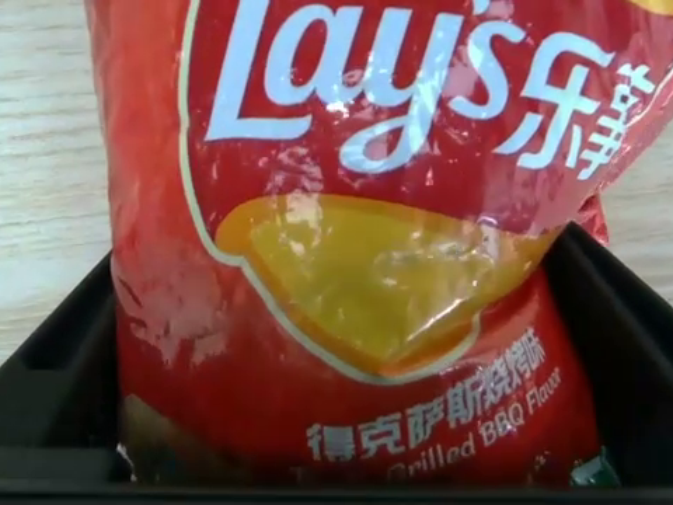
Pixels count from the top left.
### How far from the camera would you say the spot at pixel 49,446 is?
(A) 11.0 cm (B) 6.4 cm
B

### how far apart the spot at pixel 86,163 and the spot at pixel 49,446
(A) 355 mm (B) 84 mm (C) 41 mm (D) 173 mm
B

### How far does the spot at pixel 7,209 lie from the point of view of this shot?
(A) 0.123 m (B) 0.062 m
A

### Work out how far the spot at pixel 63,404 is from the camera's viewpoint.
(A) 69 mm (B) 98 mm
A

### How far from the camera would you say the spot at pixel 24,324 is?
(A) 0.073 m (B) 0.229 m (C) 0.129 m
C

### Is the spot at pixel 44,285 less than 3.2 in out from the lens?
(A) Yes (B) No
B

